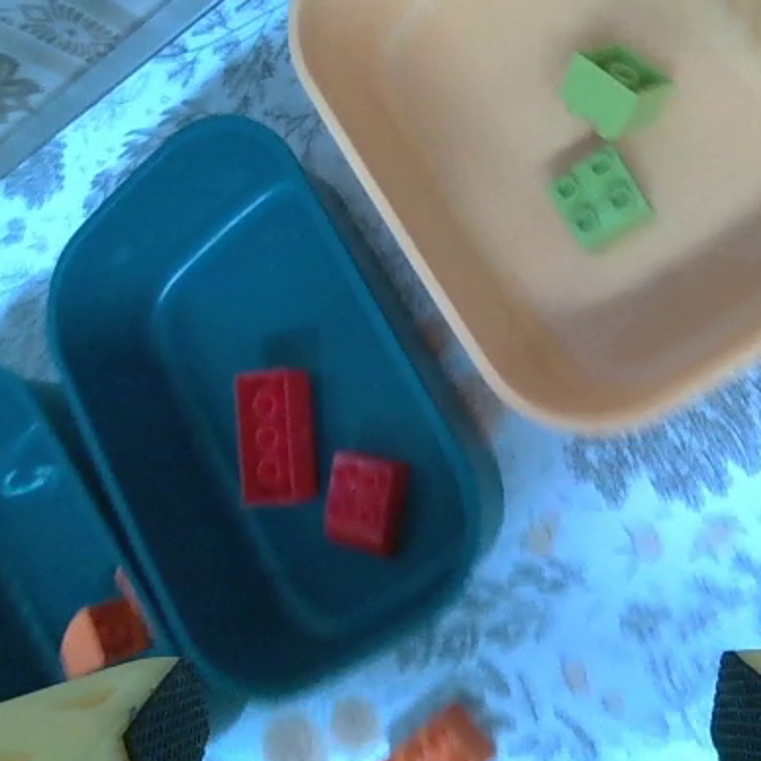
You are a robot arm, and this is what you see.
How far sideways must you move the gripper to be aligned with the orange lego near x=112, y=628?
left 7 inches
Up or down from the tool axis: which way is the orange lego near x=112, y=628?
down
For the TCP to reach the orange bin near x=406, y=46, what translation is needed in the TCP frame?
left 1 inch, up 3 inches and forward 13 inches
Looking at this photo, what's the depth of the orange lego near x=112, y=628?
roughly 17 inches
